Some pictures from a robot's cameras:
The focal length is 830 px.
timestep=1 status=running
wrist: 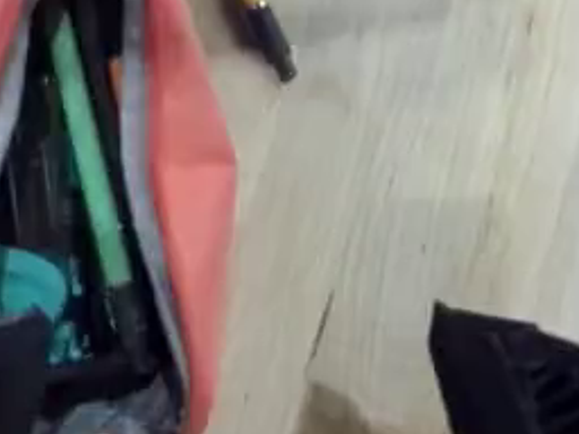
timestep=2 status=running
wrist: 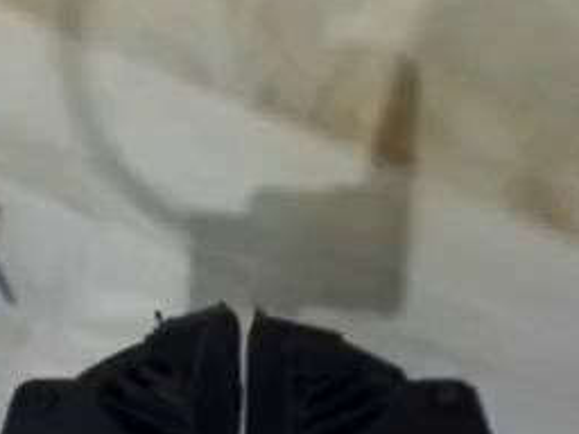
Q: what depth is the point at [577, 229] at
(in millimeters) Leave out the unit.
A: 202
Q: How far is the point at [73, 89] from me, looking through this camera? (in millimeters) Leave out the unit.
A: 206
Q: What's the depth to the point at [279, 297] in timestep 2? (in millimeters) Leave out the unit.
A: 222
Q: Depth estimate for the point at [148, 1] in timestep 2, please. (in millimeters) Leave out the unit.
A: 195
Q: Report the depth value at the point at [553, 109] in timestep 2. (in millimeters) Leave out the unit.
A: 192
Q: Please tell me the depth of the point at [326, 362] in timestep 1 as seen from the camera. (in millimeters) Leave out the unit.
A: 348
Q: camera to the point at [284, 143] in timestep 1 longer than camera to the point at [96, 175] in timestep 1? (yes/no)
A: yes
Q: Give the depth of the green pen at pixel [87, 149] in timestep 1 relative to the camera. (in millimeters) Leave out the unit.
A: 303
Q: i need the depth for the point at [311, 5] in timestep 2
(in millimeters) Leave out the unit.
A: 191
